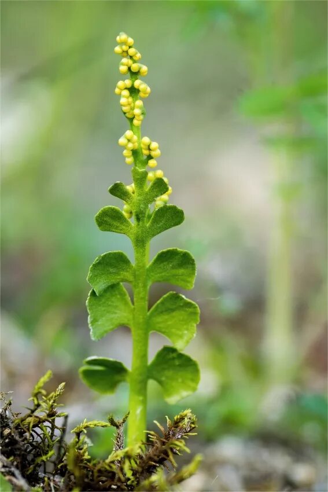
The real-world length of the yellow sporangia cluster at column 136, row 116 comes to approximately 2.9 cm.
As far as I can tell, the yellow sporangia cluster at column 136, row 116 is 11.9 cm from the camera.
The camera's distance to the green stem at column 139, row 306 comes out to 12.6 cm.
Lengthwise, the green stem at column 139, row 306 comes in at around 6.3 cm.
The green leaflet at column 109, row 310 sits 12.5 cm from the camera.
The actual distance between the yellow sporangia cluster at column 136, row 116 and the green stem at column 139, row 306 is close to 3.2 cm.
